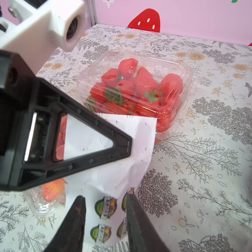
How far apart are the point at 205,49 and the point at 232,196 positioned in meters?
0.409

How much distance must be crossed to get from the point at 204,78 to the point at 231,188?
0.253 metres

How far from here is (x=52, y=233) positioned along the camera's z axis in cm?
19.1

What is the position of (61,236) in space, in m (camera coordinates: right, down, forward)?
(-0.029, 0.046, 0.059)

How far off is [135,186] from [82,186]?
4.0cm

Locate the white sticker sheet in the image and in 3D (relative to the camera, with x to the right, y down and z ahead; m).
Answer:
(124, 174), at (-0.002, 0.034, 0.107)

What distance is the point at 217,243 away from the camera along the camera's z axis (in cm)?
19.5

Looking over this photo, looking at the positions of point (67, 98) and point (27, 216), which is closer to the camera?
point (67, 98)

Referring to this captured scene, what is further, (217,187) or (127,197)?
(217,187)

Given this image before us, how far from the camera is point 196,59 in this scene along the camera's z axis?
0.439 meters

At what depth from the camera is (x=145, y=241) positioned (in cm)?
6.3

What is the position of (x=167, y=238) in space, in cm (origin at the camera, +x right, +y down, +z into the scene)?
(5.1, 13.6, 19.5)

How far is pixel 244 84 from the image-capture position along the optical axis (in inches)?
14.48

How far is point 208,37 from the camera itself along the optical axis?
528 millimetres

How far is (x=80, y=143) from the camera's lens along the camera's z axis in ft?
0.351

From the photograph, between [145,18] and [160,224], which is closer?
[160,224]

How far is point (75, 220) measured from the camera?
0.227ft

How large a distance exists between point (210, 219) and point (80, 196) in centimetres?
19.8
